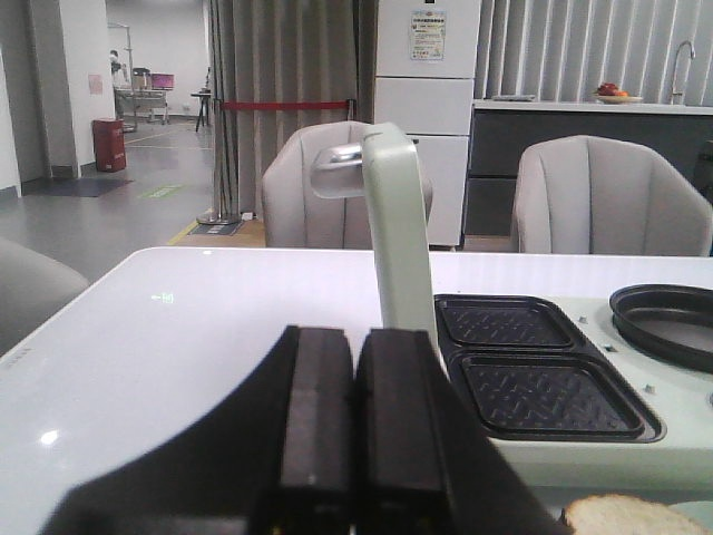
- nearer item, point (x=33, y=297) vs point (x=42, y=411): point (x=42, y=411)
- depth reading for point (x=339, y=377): 10 cm
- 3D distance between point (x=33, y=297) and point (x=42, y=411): 28 cm
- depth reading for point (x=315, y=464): 8 cm
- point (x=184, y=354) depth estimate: 58 cm
